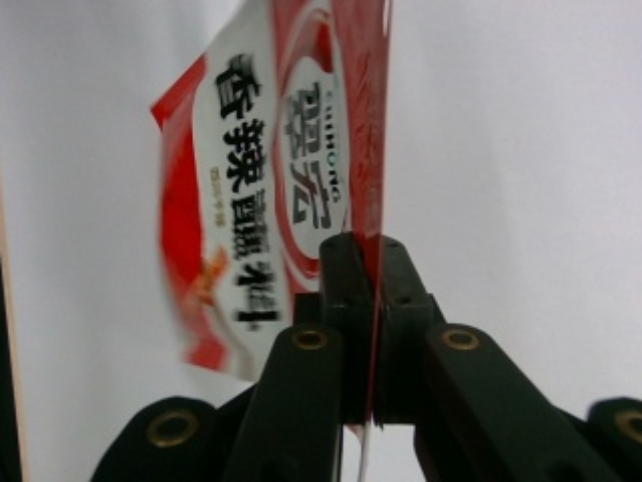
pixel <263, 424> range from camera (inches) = 2
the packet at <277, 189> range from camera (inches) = 7
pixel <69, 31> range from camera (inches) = 10
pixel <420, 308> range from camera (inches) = 3
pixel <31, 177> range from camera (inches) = 10
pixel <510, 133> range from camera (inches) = 12
